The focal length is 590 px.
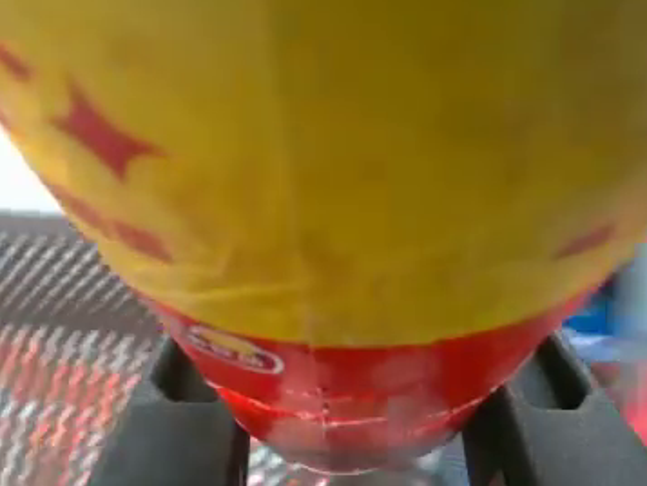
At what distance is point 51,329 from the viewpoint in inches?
12.80

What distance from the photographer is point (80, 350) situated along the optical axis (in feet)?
1.046

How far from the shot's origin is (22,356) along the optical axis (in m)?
0.319

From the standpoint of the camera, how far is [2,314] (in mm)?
326

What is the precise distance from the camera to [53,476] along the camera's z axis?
284 millimetres

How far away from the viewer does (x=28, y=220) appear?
0.935 ft

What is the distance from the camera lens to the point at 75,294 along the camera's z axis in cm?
31.2
